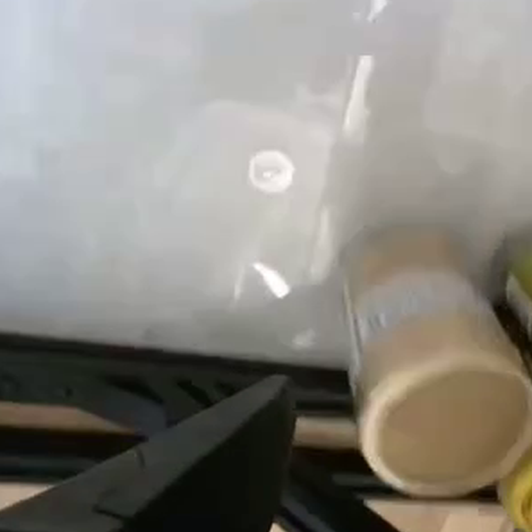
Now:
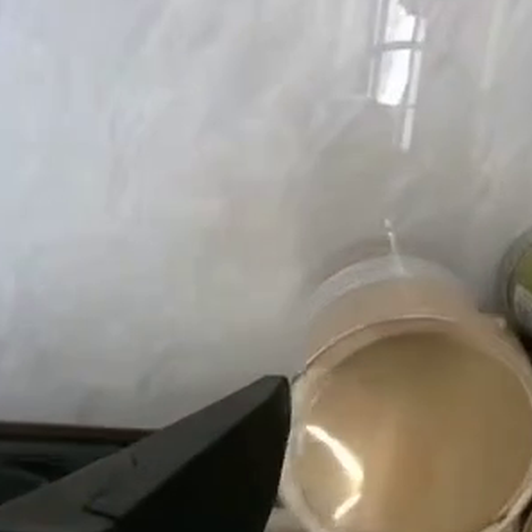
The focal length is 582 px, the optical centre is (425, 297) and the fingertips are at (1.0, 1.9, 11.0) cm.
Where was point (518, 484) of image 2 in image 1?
[508, 449]
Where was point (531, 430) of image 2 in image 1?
[523, 422]
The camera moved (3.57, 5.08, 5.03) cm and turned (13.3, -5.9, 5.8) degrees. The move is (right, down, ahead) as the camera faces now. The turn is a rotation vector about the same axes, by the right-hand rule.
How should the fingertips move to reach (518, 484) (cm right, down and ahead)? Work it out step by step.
Same point in image 1: (508, 449)
Lens distortion: small
Corrected for the turn = (508, 449) rotated by (-13.3, 5.9, -5.8) degrees = (606, 597)
Parallax in y = 597 - 484 = 113 px
Pixels from centre = 597 - 297 = 300 px
Depth = (focal length * move down - pixels from centre * move ahead) / parallax = (582 * 5.08 - 300 * 5.03) / 113 = (2956.56 - 1509) / 113 = 1447.56 / 113 = 12.8 cm
Right of the camera = (x - centre x) * depth / focal length = (518 - 425) * 12.8 / 582 = 2.0 cm
Down from the camera = (y - centre y) * depth / focal length = (484 - 297) * 12.8 / 582 = 4.1 cm
From the fingertips = (right, down, depth) - fingertips = (2.0, 4.1, 12.8) - (1.0, 1.9, 11.0) = (1.0, 2.2, 1.8) cm
Between the fingers? no
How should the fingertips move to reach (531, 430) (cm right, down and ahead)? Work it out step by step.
Same point in image 1: (523, 422)
Lens distortion: small
Corrected for the turn = (523, 422) rotated by (-13.3, 5.9, -5.8) degrees = (618, 563)
Parallax in y = 563 - 430 = 133 px
Pixels from centre = 563 - 297 = 266 px
Depth = (focal length * move down - pixels from centre * move ahead) / parallax = (582 * 5.08 - 266 * 5.03) / 133 = (2956.56 - 1337.98) / 133 = 1618.58 / 133 = 12.2 cm
Right of the camera = (x - centre x) * depth / focal length = (531 - 425) * 12.2 / 582 = 2.2 cm
Down from the camera = (y - centre y) * depth / focal length = (430 - 297) * 12.2 / 582 = 2.8 cm
From the fingertips = (right, down, depth) - fingertips = (2.2, 2.8, 12.2) - (1.0, 1.9, 11.0) = (1.2, 0.9, 1.2) cm
Between the fingers? maybe
